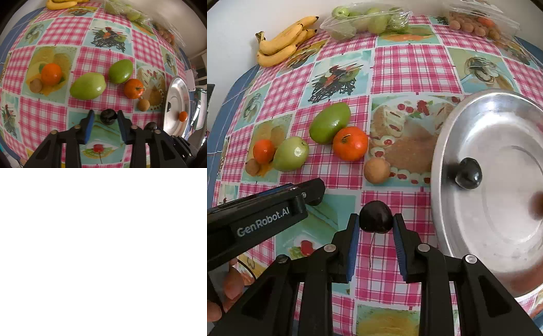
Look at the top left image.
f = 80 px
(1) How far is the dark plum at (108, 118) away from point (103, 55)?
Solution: 11.7 cm
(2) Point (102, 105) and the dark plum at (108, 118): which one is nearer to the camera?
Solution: the dark plum at (108, 118)
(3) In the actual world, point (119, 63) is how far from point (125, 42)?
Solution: 9.8 cm
